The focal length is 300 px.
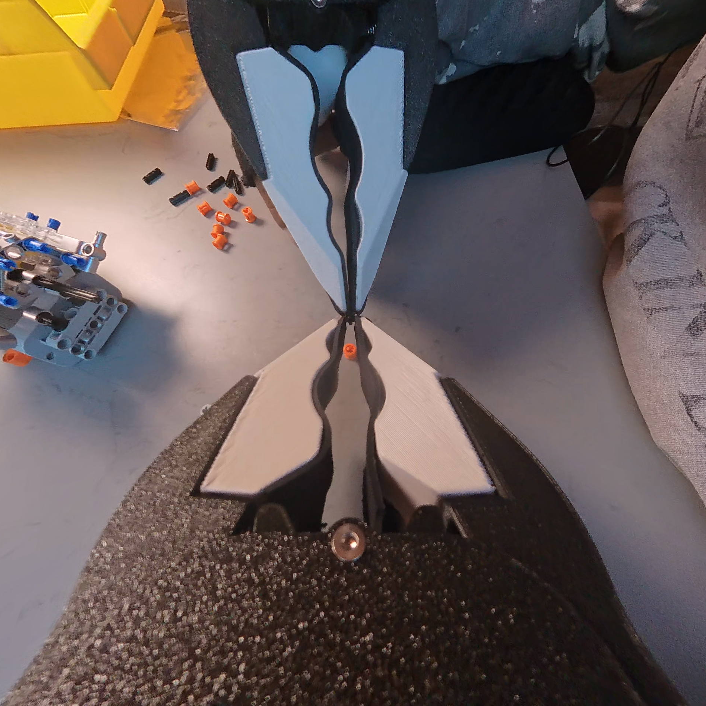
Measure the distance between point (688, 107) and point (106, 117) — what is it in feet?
1.333

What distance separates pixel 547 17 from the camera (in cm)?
20.9

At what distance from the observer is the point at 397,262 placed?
0.656 feet

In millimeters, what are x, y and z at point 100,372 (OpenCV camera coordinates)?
(-153, 12, 183)

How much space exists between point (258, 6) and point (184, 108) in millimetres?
226

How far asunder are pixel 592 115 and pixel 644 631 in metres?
0.339

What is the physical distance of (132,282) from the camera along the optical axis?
20.6 centimetres

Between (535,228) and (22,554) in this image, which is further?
(535,228)

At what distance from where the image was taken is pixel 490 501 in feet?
0.206

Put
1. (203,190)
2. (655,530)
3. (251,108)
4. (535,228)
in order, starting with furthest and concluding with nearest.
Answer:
1. (203,190)
2. (535,228)
3. (655,530)
4. (251,108)

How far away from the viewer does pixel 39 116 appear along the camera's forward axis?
258mm

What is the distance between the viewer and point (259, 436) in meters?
0.077

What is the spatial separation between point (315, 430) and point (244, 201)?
0.213 metres

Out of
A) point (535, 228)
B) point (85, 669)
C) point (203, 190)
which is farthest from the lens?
point (203, 190)

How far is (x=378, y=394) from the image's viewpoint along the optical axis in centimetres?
9.7

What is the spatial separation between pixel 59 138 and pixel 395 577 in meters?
0.409

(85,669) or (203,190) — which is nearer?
(85,669)

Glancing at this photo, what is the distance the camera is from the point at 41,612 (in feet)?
0.458

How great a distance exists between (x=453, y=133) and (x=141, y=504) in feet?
0.890

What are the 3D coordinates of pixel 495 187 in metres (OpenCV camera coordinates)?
(0.105, -0.121, 0.218)

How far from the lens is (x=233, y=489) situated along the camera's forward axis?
65 mm

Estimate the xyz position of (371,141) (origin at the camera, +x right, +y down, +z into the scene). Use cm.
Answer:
(0.8, -8.7, 12.3)

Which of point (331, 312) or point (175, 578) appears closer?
point (175, 578)
